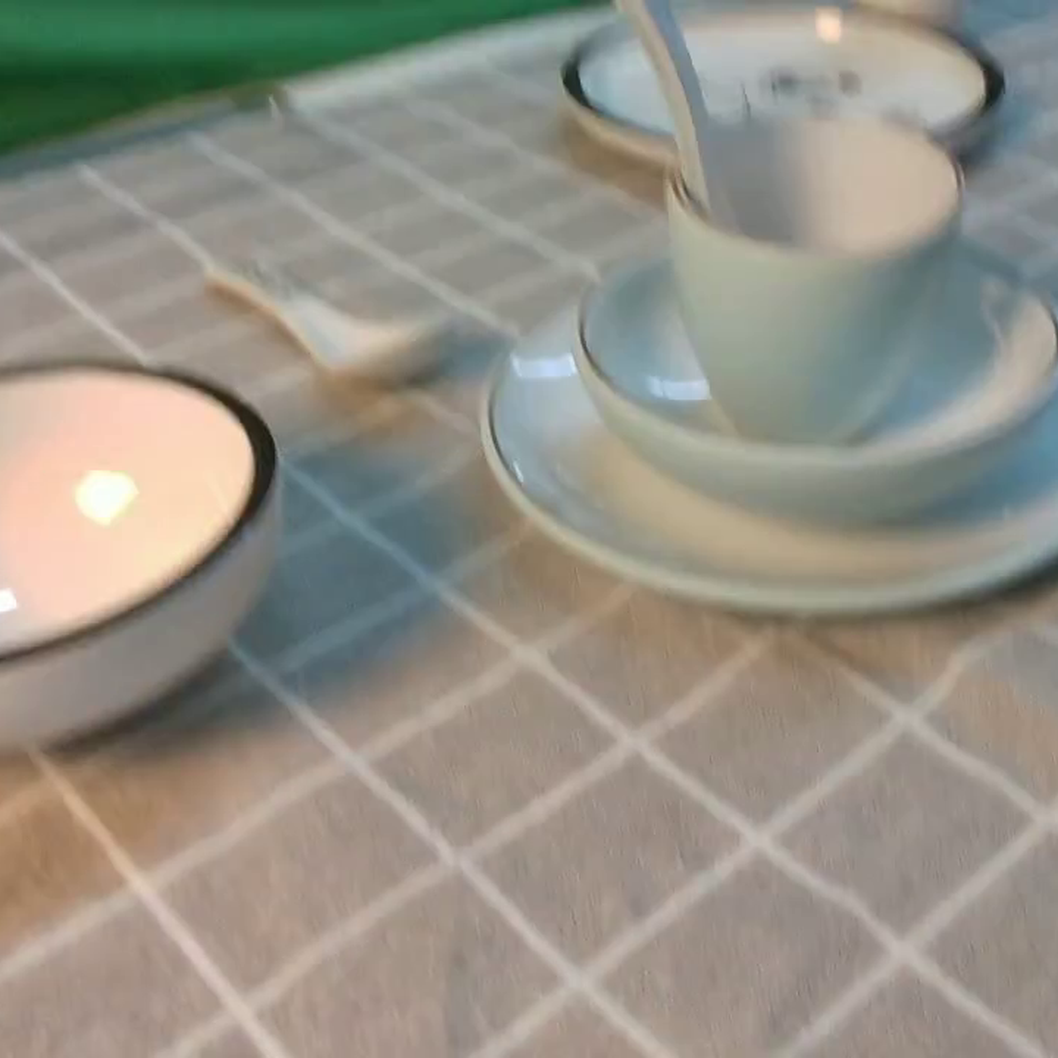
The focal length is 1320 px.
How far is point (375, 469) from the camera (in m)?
0.382
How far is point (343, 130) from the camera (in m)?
0.583
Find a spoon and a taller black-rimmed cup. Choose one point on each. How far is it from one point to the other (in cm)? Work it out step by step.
Spoon: at (666, 46), depth ≈ 30.7 cm
Taller black-rimmed cup: at (810, 284), depth ≈ 31.2 cm
Offset across the image ≈ 6.3 cm
Depth offset = 31.2 − 30.7 = 0.5 cm
Straight-line distance = √(offset across the image² + depth offset²) = √(6.3² + 0.5²) = 6.3 cm
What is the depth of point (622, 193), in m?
0.534
